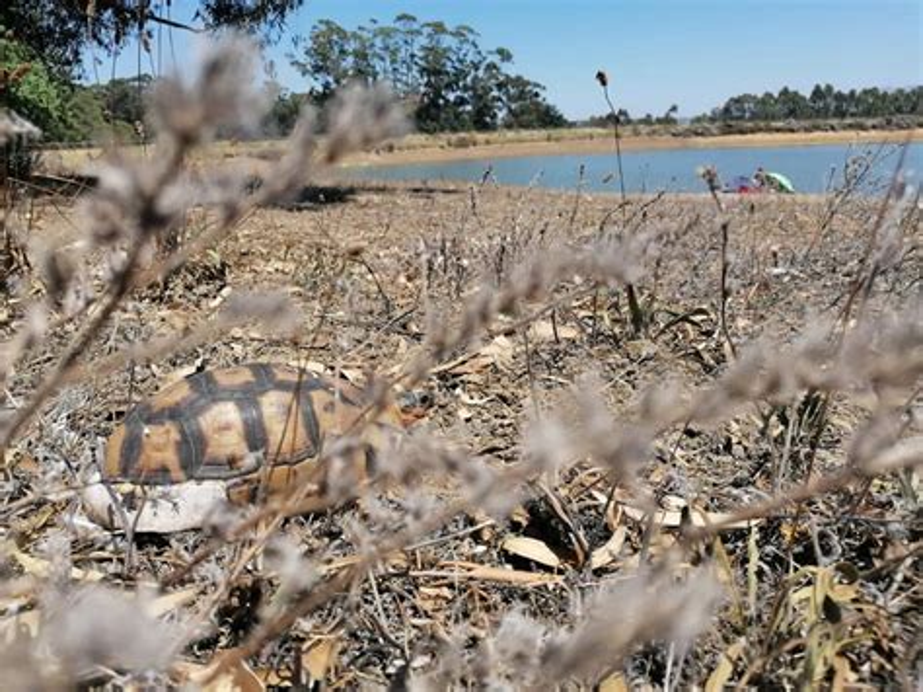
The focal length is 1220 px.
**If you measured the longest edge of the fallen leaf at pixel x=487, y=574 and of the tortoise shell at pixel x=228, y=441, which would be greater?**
the tortoise shell

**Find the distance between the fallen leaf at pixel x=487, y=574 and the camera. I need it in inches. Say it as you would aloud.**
twenty-three inches

